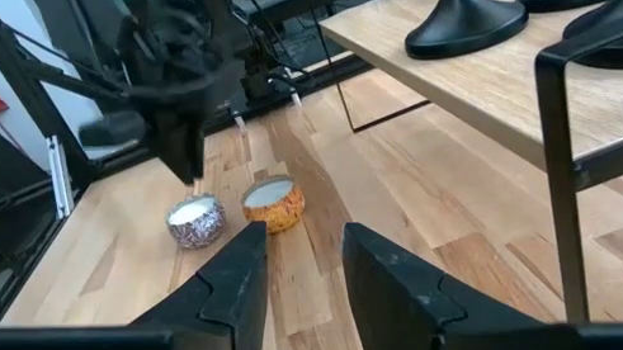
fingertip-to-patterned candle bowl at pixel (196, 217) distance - 0.334 m
